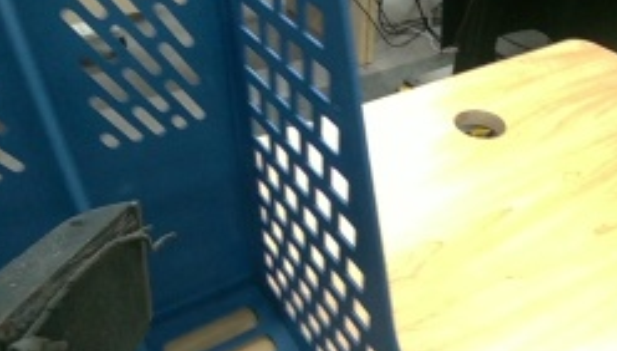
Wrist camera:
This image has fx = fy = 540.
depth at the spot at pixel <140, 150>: 0.26 m.
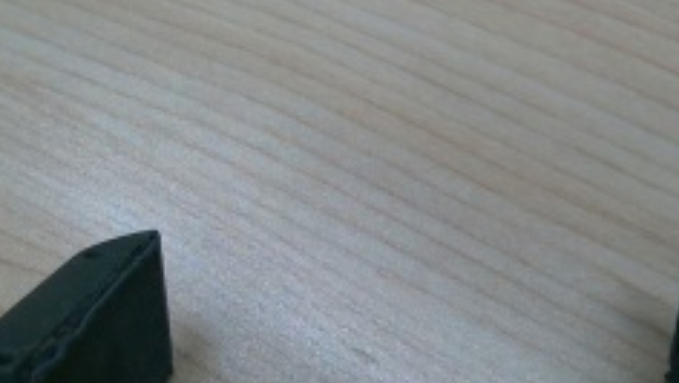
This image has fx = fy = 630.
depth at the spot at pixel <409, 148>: 0.12 m.
